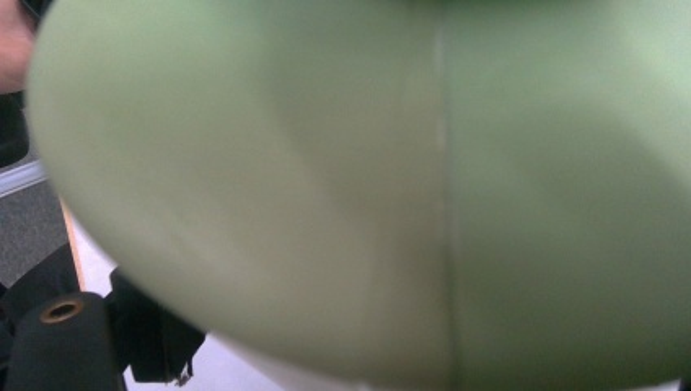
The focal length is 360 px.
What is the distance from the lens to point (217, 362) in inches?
7.19

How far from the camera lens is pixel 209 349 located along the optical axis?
0.610 feet

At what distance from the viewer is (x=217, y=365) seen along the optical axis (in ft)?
0.60

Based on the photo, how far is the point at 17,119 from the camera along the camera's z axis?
0.29 metres

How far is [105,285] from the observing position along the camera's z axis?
210 mm

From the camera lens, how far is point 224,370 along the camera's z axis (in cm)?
18.0
